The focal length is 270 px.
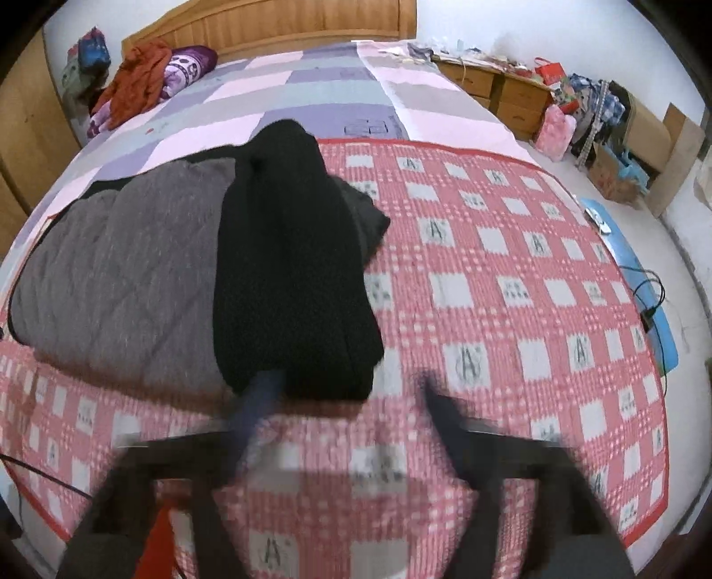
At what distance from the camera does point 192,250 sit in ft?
0.57

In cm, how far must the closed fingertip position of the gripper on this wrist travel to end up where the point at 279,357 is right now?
4.4

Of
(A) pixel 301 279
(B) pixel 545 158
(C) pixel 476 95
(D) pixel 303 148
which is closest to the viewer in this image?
(A) pixel 301 279

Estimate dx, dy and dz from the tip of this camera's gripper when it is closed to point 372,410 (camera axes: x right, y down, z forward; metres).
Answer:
(0.016, 0.047, 0.070)

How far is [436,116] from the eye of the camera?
0.54 meters

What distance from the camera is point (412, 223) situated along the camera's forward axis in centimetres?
31.0

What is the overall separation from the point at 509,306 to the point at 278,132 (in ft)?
1.00

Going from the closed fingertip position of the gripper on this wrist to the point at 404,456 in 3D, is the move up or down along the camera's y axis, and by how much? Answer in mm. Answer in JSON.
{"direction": "down", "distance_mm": 79}

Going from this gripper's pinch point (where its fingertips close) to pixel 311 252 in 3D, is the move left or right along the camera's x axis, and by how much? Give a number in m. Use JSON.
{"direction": "left", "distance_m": 0.024}

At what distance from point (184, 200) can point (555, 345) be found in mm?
385

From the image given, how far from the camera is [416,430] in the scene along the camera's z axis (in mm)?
189

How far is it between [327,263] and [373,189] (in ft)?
0.76

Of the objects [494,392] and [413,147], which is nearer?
[494,392]

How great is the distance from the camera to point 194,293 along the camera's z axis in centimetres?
16.0

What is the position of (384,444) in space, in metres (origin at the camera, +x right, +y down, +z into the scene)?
(0.026, 0.107, 0.184)

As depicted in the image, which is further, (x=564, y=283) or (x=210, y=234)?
(x=564, y=283)

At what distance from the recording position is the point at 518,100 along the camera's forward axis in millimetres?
1191

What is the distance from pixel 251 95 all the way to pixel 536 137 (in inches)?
76.26

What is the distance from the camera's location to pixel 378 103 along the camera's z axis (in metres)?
0.56

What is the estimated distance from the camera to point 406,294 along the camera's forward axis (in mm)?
257

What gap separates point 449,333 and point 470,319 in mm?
28

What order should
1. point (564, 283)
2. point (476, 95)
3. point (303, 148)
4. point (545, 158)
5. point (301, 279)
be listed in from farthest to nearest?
1. point (545, 158)
2. point (476, 95)
3. point (564, 283)
4. point (303, 148)
5. point (301, 279)

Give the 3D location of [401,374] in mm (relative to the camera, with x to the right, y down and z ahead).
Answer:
(42, 59, 214)

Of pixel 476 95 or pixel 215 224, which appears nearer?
pixel 215 224

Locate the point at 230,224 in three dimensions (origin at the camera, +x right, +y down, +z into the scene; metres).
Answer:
(-0.085, -0.055, 0.178)

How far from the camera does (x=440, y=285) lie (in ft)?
0.86

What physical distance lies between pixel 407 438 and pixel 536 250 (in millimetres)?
288
